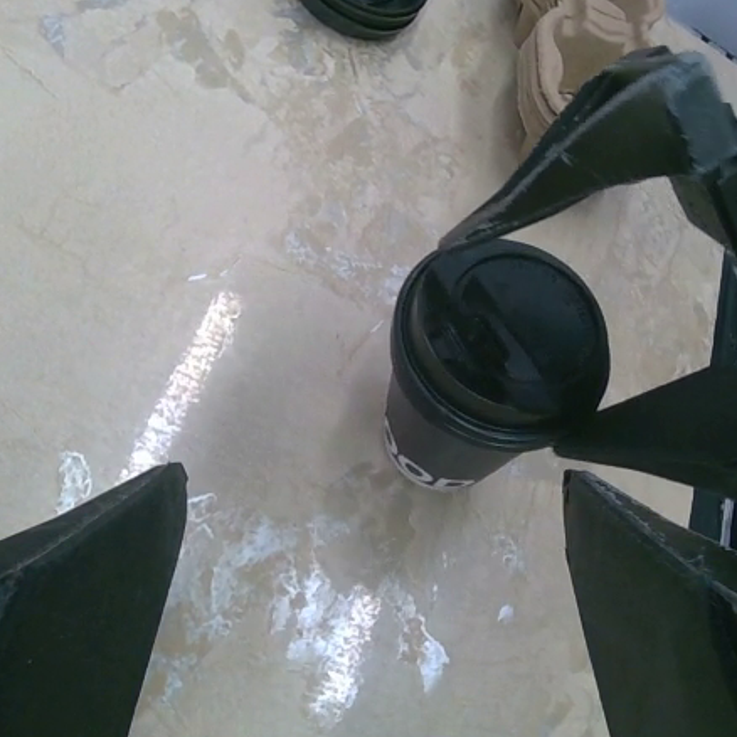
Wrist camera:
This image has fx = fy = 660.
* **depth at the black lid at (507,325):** 10 inches.
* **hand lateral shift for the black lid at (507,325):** 2 inches right.
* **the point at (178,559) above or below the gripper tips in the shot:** Below.
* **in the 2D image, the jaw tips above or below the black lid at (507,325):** Below.
